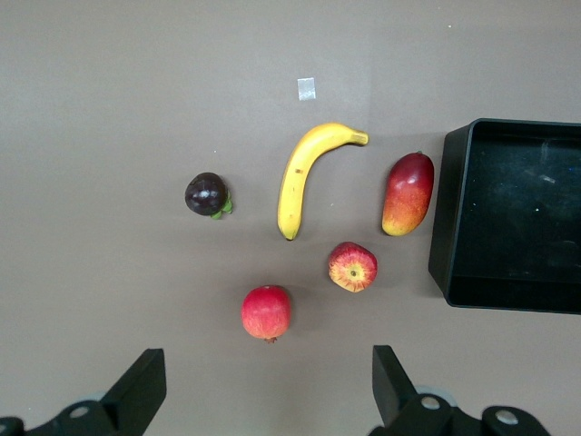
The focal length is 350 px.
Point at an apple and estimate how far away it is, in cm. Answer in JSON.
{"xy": [353, 268], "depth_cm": 49.1}
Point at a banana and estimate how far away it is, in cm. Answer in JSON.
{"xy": [302, 176], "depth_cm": 49.9}
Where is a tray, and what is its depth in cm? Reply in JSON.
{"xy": [440, 218], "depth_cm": 50.5}
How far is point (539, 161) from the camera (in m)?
0.516
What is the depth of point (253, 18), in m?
0.492
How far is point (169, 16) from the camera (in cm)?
49.5
